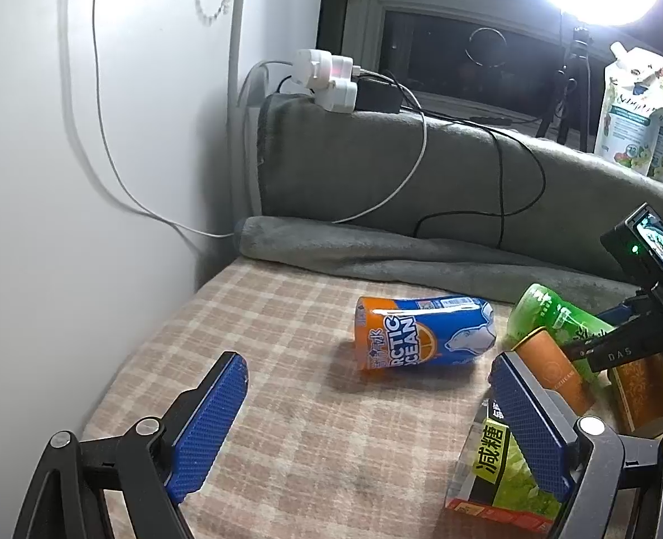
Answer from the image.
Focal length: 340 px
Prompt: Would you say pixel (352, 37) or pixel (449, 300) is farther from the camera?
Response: pixel (352, 37)

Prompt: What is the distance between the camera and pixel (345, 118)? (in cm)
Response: 39.6

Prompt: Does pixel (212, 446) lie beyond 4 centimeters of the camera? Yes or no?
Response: Yes.

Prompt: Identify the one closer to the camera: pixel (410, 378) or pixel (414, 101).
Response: pixel (410, 378)

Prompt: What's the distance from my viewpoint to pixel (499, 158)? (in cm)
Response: 35.7

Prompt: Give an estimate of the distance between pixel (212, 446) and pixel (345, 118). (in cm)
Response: 39.3

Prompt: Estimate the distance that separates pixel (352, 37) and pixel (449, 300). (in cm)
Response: 98.8

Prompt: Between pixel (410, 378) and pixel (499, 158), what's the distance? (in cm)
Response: 27.0

